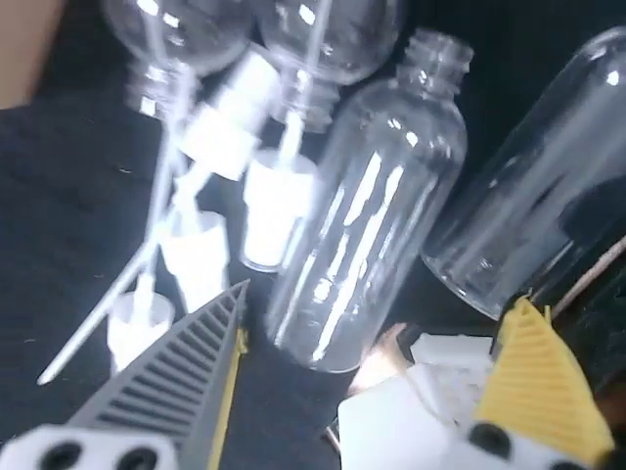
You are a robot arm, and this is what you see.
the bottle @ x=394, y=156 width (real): 42 millimetres
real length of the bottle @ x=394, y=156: 119 millimetres
